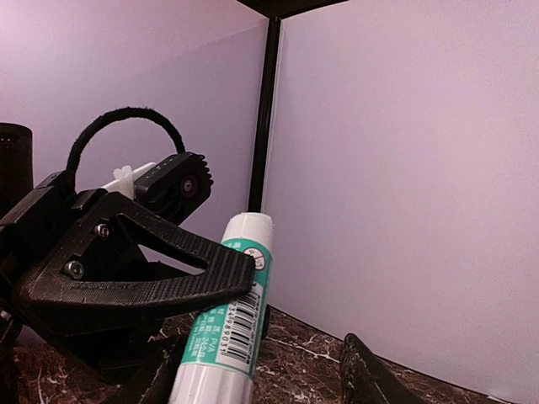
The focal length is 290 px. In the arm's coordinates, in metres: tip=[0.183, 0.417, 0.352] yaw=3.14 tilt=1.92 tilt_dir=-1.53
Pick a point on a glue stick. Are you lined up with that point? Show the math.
Glue stick: at (216, 370)
Going straight down, the gripper lands at: (262, 349)
Offset right in the image: about -0.014 m
Offset up in the image: about -0.026 m
Image right, in the arm's axes = (cos(yaw), sin(yaw)) = (cos(3.14), sin(3.14)) = (-1.000, 0.002)
Image up, in the arm's axes = (-sin(yaw), cos(yaw)) = (-0.002, -1.000)
Move = offset right * image right + offset up * image up = -0.014 * (-1.000, 0.002) + (-0.026) * (-0.002, -1.000) = (0.014, 0.026) m
New position = tip + move = (0.183, 0.417) + (0.014, 0.026) = (0.197, 0.443) m
Length of the move = sqrt(0.014^2 + 0.026^2) = 0.030 m
Lined up (within 0.02 m)? 0.030 >= 0.02, so no
